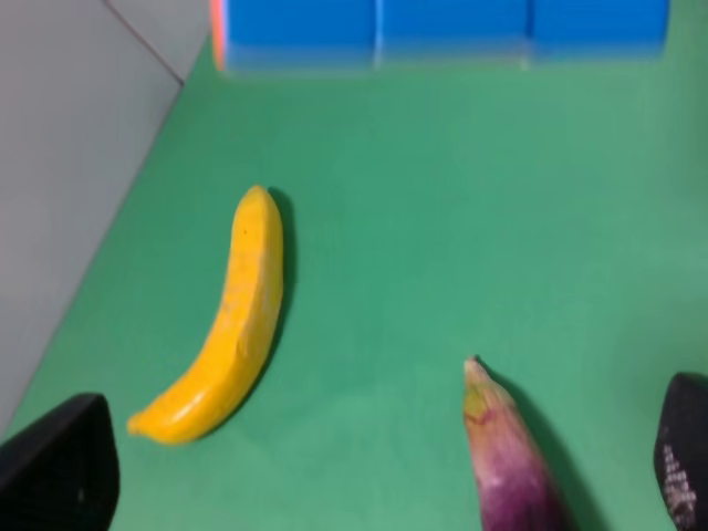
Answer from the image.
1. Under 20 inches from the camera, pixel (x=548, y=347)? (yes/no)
Yes.
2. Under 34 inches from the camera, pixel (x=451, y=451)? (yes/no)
Yes.
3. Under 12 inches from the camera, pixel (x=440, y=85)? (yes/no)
No.
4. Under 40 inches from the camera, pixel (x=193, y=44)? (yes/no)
Yes.
